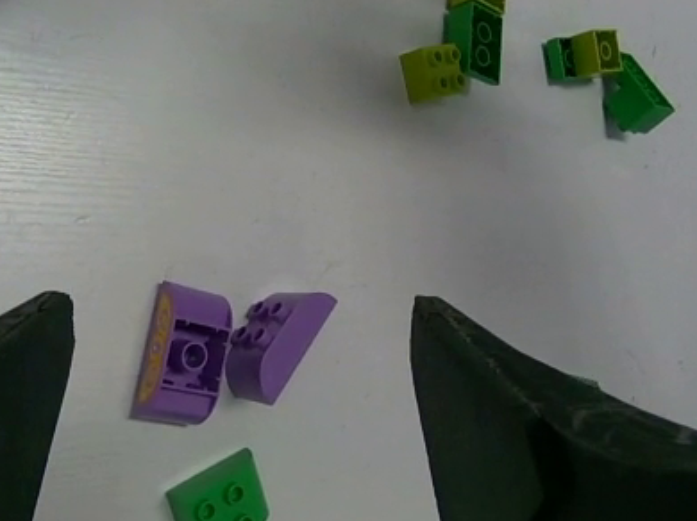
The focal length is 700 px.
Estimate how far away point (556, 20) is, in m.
0.536
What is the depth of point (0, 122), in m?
0.298
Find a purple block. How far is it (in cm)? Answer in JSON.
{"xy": [270, 345], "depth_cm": 33.1}
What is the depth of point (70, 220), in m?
0.312
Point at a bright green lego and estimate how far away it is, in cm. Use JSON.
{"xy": [218, 509], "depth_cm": 32.3}
